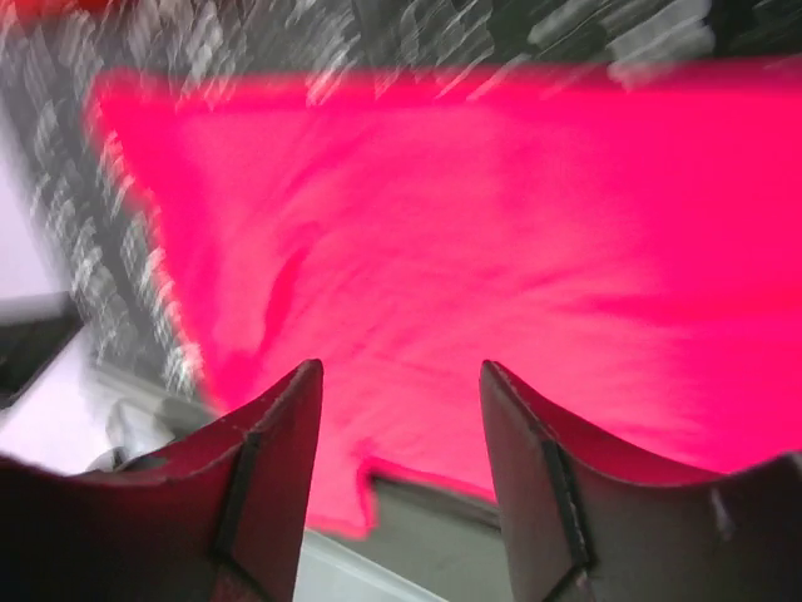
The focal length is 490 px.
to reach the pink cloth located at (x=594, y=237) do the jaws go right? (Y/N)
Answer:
Y
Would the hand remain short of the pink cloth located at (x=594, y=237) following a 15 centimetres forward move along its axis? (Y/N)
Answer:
N
